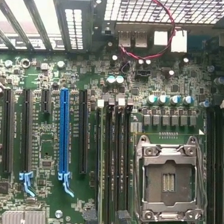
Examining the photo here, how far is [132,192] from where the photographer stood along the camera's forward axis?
26.3cm

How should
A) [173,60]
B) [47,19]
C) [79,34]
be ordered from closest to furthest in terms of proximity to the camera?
[47,19] → [79,34] → [173,60]

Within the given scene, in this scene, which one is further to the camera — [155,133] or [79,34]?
[155,133]

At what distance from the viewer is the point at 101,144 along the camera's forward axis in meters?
0.26

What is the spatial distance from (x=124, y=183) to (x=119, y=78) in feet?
0.38

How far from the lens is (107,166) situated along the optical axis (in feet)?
0.86

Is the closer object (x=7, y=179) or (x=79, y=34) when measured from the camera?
(x=79, y=34)

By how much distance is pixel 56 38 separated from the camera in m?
0.24

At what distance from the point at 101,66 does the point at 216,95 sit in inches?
5.38

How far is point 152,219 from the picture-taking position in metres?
0.26

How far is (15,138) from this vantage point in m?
0.26

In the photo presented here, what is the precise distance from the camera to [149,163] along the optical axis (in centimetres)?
26.1

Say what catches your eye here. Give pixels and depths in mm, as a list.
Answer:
- board (43, 154): 258 mm

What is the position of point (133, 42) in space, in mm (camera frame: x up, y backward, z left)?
(77, -272, -24)

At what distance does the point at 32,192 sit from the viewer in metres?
0.25

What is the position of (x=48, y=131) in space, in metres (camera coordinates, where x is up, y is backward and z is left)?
(-0.022, -0.261, 0.071)

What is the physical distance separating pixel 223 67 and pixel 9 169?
268 millimetres

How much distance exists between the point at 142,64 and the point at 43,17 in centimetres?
12.0
